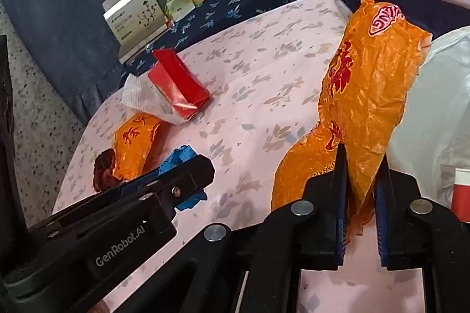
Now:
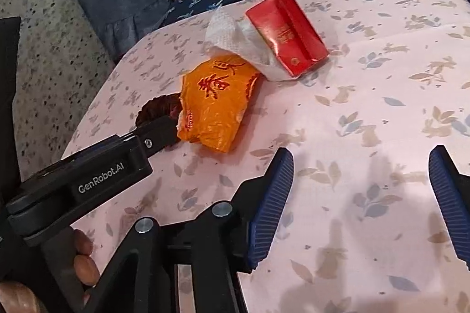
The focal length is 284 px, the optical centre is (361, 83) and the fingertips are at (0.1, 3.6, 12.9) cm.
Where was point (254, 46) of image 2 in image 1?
[159, 100]
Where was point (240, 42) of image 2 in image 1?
[146, 99]
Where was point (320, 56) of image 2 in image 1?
[200, 99]
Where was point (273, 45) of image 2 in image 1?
[167, 98]
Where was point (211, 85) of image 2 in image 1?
[128, 135]
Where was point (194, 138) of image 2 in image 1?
[120, 175]
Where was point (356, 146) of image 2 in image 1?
[217, 166]
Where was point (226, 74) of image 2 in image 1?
[139, 125]
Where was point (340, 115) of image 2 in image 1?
[211, 143]
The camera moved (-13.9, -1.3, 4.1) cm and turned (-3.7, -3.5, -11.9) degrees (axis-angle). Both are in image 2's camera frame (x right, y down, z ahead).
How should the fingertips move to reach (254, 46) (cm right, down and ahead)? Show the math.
In image 1: (159, 100)
Lens distortion: too large to triangulate
Depth by eye ≈ 27.5 cm
Right of the camera ≈ -11.0 cm
Down from the camera ≈ -3.8 cm
Offset = (right, down, depth) - fingertips = (-11.0, -3.8, 27.5) - (0.1, 3.6, 12.9) = (-11.1, -7.4, 14.6) cm
Is that point where the fingertips would close? no
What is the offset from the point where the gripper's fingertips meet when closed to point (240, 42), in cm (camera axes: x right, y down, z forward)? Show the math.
In image 1: (146, 99)
Lens distortion: too large to triangulate
Depth by eye ≈ 26.1 cm
Right of the camera ≈ -12.0 cm
Down from the camera ≈ -4.1 cm
Offset = (right, down, depth) - fingertips = (-12.0, -4.1, 26.1) - (0.1, 3.6, 12.9) = (-12.1, -7.7, 13.2) cm
Is that point where the fingertips would close? no
